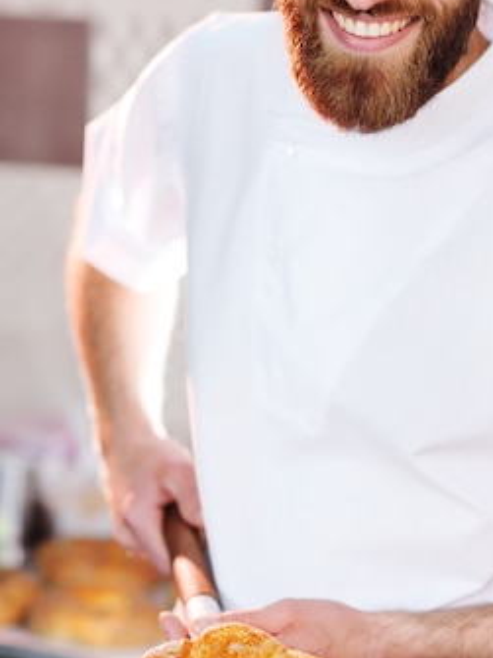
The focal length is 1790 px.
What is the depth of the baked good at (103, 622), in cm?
311.5
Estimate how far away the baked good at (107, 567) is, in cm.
321.9
